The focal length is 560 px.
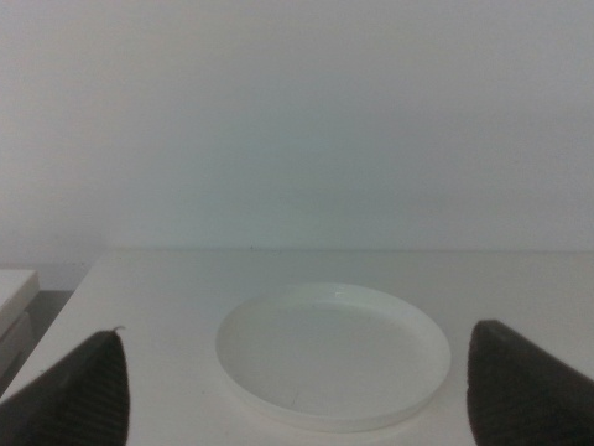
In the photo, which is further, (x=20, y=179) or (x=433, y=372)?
(x=20, y=179)

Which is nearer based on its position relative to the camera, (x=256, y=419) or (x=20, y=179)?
(x=256, y=419)

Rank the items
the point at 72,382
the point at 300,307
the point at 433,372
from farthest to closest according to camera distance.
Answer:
the point at 300,307 > the point at 433,372 > the point at 72,382

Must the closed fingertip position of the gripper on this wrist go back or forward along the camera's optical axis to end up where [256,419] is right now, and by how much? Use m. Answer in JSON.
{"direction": "forward", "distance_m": 0.273}

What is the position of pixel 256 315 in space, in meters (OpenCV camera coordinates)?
(-0.036, 0.083, 0.506)

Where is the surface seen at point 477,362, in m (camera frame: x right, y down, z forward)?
(0.036, 0.028, 0.115)

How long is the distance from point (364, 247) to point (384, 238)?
0.082 feet

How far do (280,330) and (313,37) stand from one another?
0.29m

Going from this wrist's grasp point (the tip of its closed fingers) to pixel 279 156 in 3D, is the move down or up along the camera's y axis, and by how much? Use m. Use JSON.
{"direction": "up", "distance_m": 0.104}

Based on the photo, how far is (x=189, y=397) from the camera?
414mm

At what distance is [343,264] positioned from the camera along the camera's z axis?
62.9 centimetres

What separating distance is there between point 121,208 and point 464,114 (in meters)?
0.39

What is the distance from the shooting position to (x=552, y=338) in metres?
0.50

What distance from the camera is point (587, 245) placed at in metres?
0.68

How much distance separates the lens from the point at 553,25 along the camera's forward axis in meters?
0.57

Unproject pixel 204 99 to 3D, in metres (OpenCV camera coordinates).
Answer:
(-0.097, -0.130, 0.590)

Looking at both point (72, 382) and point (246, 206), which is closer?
point (72, 382)

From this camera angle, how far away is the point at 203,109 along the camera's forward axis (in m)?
0.59

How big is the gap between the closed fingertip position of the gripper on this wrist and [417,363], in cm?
35.5

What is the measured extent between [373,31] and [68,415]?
1.773 ft

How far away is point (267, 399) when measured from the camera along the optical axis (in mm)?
410

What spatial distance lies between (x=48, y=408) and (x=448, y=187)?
1.949 ft

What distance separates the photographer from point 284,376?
43.6 cm

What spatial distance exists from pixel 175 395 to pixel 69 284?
12.60 inches

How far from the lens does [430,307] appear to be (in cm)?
54.5

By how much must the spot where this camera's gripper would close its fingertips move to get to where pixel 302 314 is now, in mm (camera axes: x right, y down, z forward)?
(5, 53, 402)

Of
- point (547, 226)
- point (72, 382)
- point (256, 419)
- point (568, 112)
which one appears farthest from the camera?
point (547, 226)
